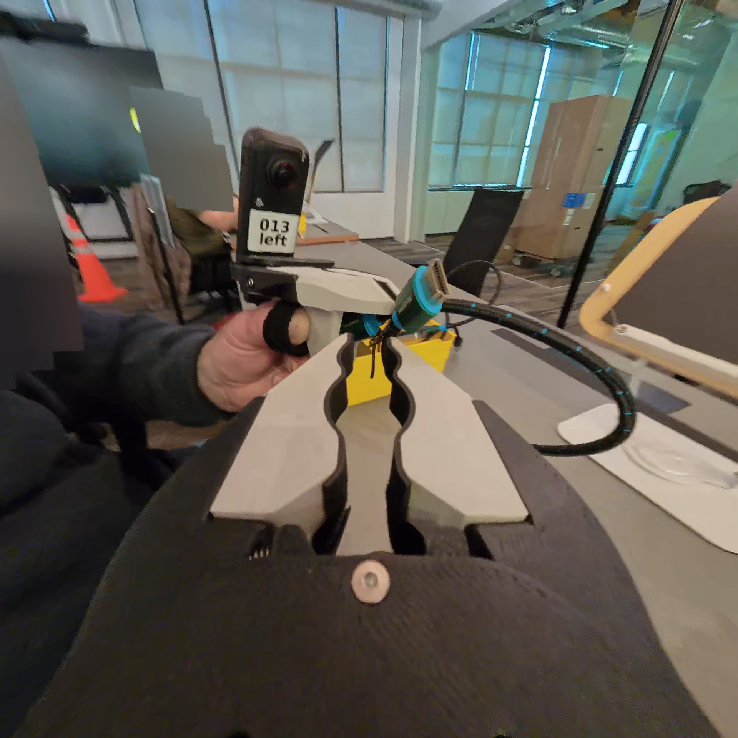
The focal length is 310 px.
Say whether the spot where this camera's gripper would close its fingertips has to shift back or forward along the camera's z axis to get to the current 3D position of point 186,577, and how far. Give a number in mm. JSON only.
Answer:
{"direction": "back", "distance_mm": 99}

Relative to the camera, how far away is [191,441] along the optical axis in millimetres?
1419

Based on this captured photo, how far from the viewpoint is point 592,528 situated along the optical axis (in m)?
0.062

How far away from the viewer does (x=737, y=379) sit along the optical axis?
1.027ft

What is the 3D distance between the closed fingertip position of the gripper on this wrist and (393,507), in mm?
284

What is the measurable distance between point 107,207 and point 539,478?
475.4 centimetres

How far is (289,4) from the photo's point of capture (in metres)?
3.723

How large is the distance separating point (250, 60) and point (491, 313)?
551.3 centimetres

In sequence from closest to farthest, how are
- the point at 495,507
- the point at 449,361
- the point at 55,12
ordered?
the point at 495,507 → the point at 449,361 → the point at 55,12

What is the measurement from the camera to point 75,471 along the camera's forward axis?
0.245 metres

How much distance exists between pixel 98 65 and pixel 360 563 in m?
4.021

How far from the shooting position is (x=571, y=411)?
21.11 inches

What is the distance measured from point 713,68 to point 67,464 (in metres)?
6.095

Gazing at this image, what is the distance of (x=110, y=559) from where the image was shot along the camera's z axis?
21.8 cm

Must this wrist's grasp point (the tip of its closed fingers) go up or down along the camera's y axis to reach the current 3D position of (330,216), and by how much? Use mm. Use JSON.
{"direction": "up", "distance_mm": 2439}

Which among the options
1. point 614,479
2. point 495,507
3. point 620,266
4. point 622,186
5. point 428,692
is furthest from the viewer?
point 622,186

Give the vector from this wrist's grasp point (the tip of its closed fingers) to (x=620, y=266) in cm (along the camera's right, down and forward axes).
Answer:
(36.9, -13.6, 30.2)

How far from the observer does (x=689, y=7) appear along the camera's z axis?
124.34 inches

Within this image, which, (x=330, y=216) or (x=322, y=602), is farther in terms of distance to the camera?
(x=330, y=216)

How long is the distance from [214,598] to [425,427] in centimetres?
5.7

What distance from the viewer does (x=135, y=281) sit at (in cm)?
328.9

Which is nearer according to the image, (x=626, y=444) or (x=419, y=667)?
(x=419, y=667)

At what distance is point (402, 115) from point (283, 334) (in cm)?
587.7

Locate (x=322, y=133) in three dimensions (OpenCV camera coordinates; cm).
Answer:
(-67.7, -341.5, 449.1)

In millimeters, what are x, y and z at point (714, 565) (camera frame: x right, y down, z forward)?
(361, 206, 323)

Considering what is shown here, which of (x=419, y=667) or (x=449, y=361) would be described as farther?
(x=449, y=361)

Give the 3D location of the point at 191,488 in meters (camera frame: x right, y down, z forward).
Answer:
(-0.039, 0.026, 0.068)
